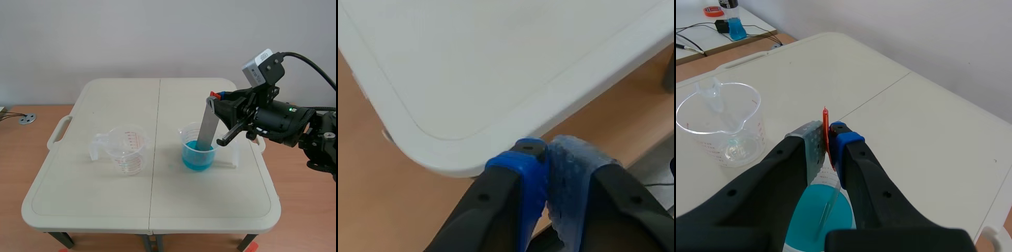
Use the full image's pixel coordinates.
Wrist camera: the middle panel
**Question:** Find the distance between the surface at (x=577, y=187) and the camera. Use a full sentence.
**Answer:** The camera sees the surface at (x=577, y=187) at a depth of 11.1 centimetres.

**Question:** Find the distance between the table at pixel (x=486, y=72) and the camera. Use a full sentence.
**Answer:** The camera sees the table at pixel (x=486, y=72) at a depth of 30.6 centimetres.

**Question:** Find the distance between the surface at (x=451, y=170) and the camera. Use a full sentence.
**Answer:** The camera sees the surface at (x=451, y=170) at a depth of 29.3 centimetres.

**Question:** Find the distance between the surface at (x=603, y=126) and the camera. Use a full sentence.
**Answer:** The camera sees the surface at (x=603, y=126) at a depth of 49.7 centimetres.

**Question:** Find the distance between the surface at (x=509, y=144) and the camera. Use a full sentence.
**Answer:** The camera sees the surface at (x=509, y=144) at a depth of 29.0 centimetres.

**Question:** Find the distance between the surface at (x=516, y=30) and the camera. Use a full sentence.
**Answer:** The camera sees the surface at (x=516, y=30) at a depth of 31.2 centimetres.

